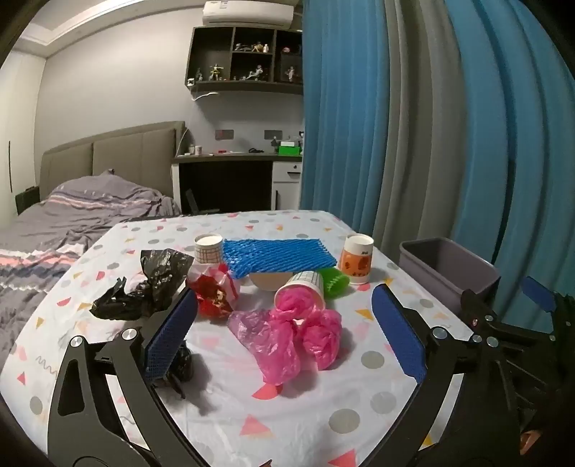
1. Say whether point (306, 79) is located less than 0.7 m from the camera that shot this.
no
2. Can you tell how far point (353, 382) is from the camera?
~0.197 m
3. How far off is point (341, 141) from whoever took this picture?
~0.971 m
4. is point (325, 373) more distant from the lens than point (399, 84)
no
5. How much distance separates the camera from point (431, 237)?
~0.552 m
